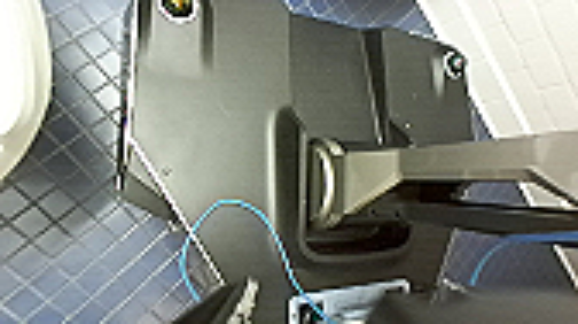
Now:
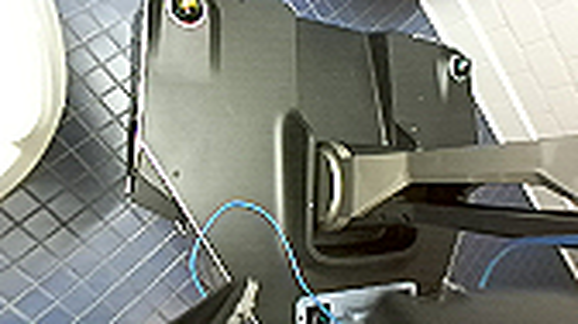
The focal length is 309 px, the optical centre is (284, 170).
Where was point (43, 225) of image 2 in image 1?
[33, 223]
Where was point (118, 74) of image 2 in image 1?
[111, 70]
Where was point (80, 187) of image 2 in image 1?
[72, 185]
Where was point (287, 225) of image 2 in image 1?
[280, 224]
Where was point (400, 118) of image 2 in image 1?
[394, 115]
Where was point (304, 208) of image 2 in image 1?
[297, 205]
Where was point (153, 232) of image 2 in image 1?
[145, 231]
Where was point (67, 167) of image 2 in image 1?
[58, 164]
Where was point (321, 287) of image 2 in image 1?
[314, 286]
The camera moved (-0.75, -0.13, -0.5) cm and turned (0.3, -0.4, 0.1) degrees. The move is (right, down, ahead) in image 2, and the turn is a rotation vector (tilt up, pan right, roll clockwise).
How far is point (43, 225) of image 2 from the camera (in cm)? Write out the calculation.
Same point in image 1: (33, 223)
Lens distortion: small
Corrected for the turn = (33, 223) rotated by (-0.3, 0.4, -0.1) degrees = (36, 225)
Disparity in x = 36 − 43 = -7 px, too small to triangulate
Depth ≈ 58.3 cm
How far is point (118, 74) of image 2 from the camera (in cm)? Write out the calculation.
Same point in image 1: (111, 70)
Lens distortion: small
Corrected for the turn = (111, 70) rotated by (-0.3, 0.4, -0.1) degrees = (114, 72)
Disparity in x = 114 − 118 = -4 px, too small to triangulate
Depth ≈ 63.3 cm
